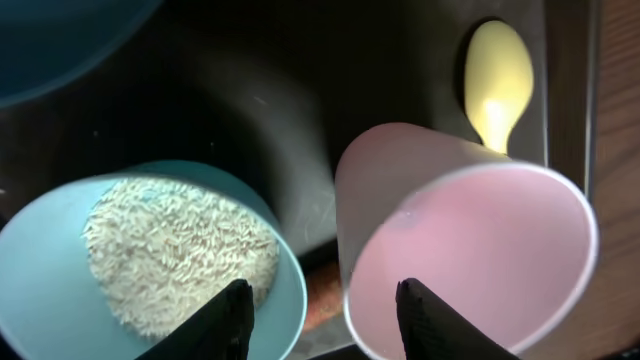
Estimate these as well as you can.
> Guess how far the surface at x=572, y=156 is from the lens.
6.8in
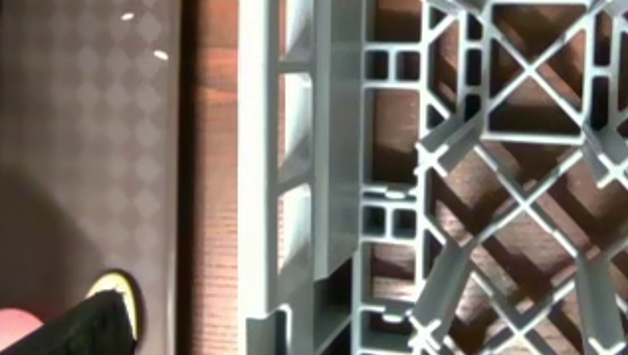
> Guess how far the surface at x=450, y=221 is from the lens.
11.1in
